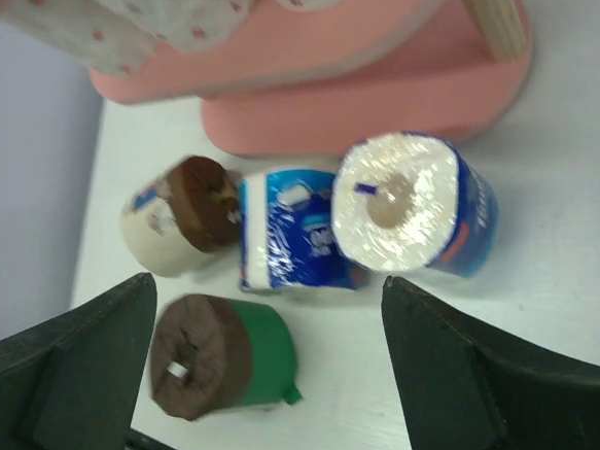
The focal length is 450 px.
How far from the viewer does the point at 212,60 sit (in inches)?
13.55

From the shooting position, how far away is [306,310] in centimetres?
48.7

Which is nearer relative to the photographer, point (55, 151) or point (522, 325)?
point (522, 325)

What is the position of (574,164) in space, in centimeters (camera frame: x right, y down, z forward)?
(22.0, -4.9, 36.8)

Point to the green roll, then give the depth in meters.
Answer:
(224, 355), 0.391 meters

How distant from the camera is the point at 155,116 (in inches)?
28.10

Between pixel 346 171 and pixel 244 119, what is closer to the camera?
pixel 346 171

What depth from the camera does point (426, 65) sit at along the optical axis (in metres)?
0.426

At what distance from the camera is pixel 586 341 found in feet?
1.121

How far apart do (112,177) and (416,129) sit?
54.6 centimetres

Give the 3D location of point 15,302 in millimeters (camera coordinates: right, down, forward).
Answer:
(-478, 130, 721)

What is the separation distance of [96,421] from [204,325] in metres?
0.323

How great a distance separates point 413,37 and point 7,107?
66.2 cm

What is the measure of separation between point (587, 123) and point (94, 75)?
46.0 cm

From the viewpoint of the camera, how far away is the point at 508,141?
1.311 feet

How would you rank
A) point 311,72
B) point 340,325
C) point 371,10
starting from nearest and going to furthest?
point 371,10 < point 311,72 < point 340,325

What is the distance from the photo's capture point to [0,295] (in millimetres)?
701

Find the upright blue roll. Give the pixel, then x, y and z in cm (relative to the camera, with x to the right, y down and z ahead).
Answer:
(410, 202), at (7.8, -1.6, 32.2)

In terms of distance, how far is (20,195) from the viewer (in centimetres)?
73.2
